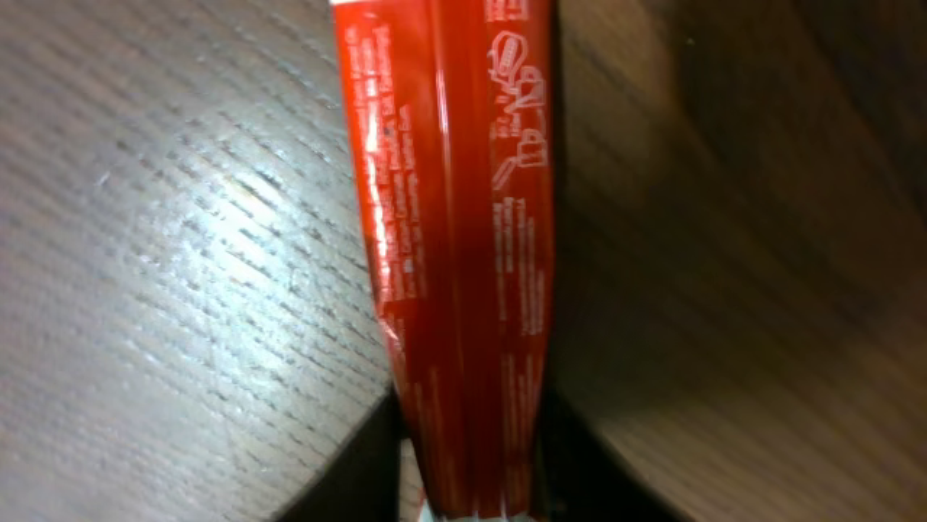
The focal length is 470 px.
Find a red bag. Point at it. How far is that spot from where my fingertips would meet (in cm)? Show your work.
Where the fingertips would meet: pixel (458, 431), depth ≈ 9.5 cm
Red bag: pixel (445, 60), depth ≈ 6.2 cm
Forward = object depth − fingertip depth = 6.2 − 9.5 = -3.3 cm
Right of the fingertips ≈ -0.2 cm
Down from the fingertips ≈ -6.1 cm
Straight-line distance = √(forward² + right² + down²) = √((-3.3)² + (-0.2)² + (-6.1)²) = 6.9 cm
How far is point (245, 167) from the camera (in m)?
0.077
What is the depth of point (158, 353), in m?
0.091
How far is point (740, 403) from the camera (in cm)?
9.6
